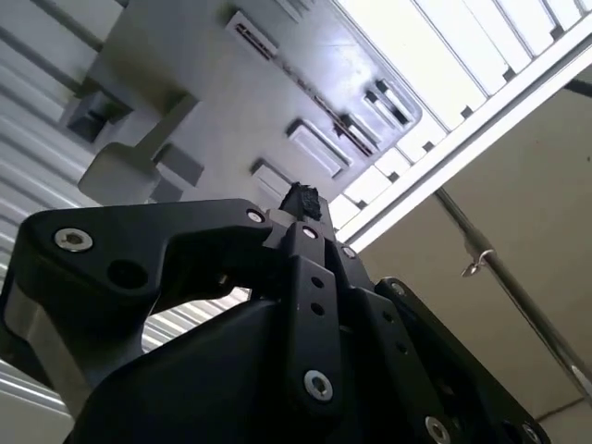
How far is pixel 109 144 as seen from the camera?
0.562 ft

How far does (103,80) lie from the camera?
279mm

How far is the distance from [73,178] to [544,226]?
5.040 ft

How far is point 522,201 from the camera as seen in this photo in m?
1.30

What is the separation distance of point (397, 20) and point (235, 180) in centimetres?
18.0

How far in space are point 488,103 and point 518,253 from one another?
1.36 m

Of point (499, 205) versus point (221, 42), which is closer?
point (221, 42)

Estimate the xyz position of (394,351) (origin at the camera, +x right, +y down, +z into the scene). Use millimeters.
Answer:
(22, 28, 79)

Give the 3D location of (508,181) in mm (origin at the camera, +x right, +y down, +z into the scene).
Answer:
(735, -136, 1252)

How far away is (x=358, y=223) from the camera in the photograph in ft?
1.20

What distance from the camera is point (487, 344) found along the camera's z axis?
1.75 metres

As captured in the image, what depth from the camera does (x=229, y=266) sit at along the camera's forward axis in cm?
10.6

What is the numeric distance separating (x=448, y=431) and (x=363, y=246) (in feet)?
1.03

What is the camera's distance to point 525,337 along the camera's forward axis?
1732 millimetres

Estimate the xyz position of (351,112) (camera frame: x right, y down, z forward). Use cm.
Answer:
(4.5, -8.8, 29.4)

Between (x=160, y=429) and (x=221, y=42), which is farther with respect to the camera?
(x=221, y=42)

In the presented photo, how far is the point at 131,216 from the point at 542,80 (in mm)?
337

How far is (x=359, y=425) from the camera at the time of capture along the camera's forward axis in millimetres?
67

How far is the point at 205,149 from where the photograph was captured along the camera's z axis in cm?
30.9

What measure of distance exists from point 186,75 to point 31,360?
249 mm

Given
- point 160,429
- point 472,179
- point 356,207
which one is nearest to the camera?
point 160,429

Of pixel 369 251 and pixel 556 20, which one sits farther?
pixel 369 251

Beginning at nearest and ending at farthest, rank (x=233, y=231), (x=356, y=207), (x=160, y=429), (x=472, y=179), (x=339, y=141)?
(x=160, y=429)
(x=233, y=231)
(x=339, y=141)
(x=356, y=207)
(x=472, y=179)
